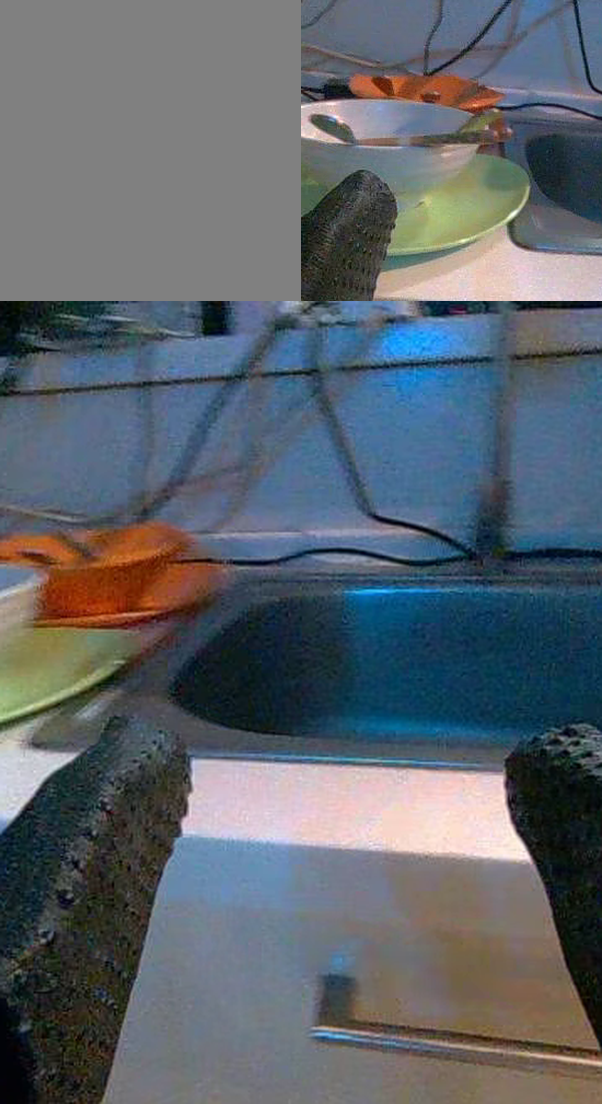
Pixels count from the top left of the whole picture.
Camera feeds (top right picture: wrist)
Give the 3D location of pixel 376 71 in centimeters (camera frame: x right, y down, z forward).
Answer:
(-12.0, -12.6, 73.1)

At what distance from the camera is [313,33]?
725 millimetres

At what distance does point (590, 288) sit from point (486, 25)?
0.512m

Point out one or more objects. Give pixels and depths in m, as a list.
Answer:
- metal spoon (334,127): 0.344 m

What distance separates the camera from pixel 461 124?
0.392 m

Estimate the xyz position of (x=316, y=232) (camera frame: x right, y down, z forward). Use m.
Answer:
(-0.022, 0.014, 0.076)

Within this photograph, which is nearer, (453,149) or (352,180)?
(352,180)

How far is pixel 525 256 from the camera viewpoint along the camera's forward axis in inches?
11.89

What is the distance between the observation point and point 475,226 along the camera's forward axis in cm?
32.5

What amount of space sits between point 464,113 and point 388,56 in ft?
1.205

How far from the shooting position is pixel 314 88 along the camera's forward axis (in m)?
0.736

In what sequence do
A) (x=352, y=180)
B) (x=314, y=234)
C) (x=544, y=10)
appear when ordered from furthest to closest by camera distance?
(x=544, y=10) > (x=352, y=180) > (x=314, y=234)

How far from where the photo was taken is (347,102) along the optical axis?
0.415 meters

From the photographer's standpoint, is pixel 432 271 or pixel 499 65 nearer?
pixel 432 271

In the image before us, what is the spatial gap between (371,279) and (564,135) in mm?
580

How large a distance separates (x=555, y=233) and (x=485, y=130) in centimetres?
9.6

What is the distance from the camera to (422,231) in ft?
1.048

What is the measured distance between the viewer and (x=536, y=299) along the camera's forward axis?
10.15 inches
